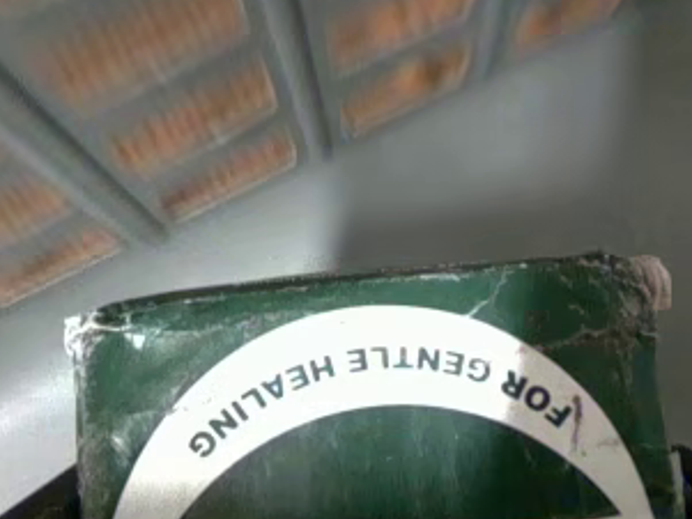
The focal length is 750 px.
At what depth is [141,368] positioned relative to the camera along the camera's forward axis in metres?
0.077

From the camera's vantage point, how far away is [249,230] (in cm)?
15.0

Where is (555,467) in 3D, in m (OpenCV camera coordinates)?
(0.021, 0.020, 0.073)

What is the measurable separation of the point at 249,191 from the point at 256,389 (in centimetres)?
7.5

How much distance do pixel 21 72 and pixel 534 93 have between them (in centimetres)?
10.5

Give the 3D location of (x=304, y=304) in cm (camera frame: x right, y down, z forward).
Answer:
(-0.4, 0.5, 7.7)

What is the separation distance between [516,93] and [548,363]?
0.309 feet

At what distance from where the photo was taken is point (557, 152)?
0.515 ft

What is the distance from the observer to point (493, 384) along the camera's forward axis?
2.93 inches

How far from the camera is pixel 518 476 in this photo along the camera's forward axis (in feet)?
0.240

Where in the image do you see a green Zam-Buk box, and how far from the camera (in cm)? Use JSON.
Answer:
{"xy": [378, 389], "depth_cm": 7.5}

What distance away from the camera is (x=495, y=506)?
0.239 ft

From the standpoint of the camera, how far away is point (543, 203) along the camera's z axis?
156 mm

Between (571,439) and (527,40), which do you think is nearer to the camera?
(571,439)

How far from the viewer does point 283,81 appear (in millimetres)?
114

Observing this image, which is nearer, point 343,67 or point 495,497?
point 495,497

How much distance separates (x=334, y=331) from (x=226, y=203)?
0.243 ft

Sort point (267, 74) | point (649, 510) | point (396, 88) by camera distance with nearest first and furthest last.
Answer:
1. point (649, 510)
2. point (267, 74)
3. point (396, 88)
